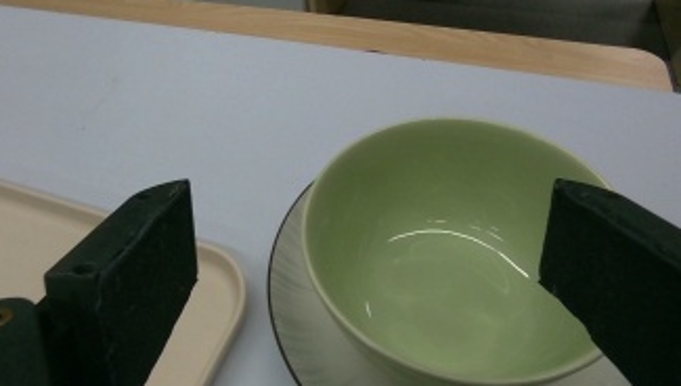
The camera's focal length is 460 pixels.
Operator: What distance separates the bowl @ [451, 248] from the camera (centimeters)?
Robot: 22.9 centimeters.
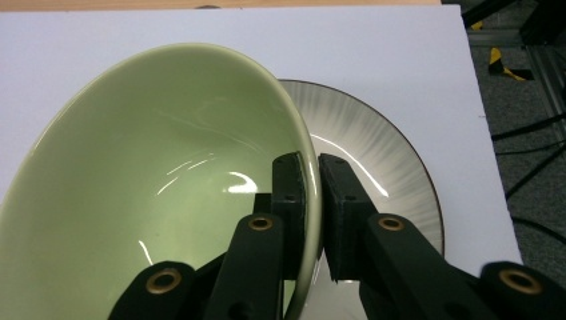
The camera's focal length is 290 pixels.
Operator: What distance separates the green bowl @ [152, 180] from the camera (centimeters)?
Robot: 12.9 centimeters.
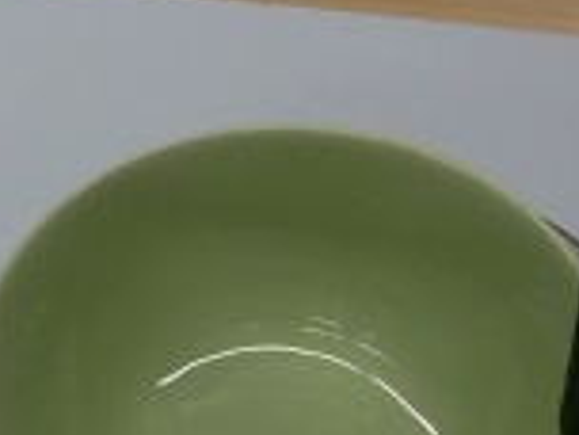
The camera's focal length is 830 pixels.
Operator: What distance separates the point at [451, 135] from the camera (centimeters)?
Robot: 30.5 centimeters.
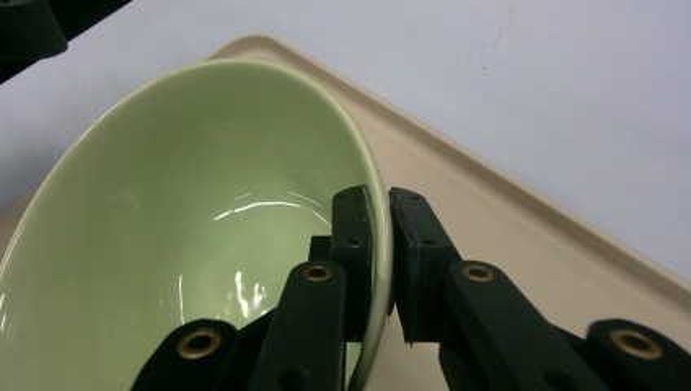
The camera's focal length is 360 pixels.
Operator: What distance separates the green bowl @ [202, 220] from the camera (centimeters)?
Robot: 13.6 centimeters.
